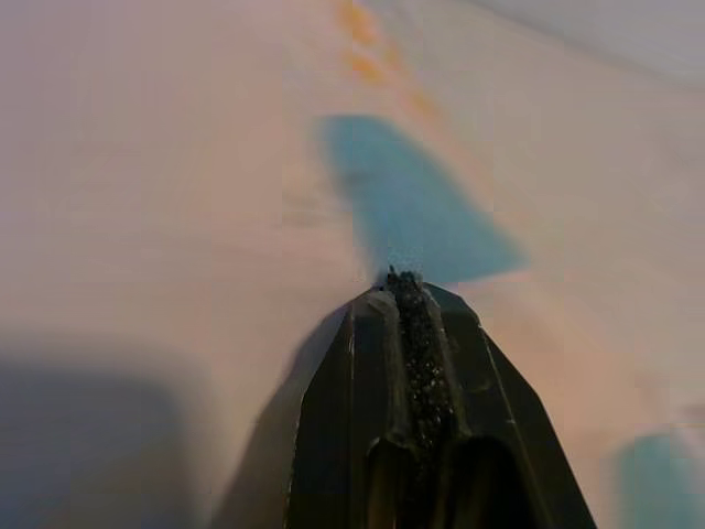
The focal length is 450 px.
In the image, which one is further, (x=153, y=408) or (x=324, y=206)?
(x=324, y=206)

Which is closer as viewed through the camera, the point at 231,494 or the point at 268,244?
the point at 231,494

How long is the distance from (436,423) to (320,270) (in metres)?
0.053

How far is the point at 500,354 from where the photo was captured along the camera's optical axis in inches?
2.89

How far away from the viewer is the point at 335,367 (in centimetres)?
7.1

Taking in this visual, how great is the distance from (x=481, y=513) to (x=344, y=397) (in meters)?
0.024

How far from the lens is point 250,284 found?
99mm

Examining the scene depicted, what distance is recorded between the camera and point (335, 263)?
10.8 cm

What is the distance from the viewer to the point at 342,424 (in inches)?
2.40

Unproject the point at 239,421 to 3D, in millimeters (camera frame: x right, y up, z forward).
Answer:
(-20, -29, 81)

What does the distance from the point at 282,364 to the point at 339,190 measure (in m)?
0.051

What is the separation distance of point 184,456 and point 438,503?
0.043 meters

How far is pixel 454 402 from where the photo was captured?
6.3cm

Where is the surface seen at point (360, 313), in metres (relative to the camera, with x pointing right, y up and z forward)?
(0.002, -0.010, 0.080)

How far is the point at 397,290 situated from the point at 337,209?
0.036m

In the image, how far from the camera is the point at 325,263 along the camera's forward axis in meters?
0.108

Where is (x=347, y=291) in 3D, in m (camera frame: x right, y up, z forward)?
(-0.001, -0.007, 0.104)

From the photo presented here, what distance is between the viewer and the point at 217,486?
2.96 inches

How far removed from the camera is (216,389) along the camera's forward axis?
84 mm

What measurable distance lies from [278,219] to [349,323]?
4.1 cm
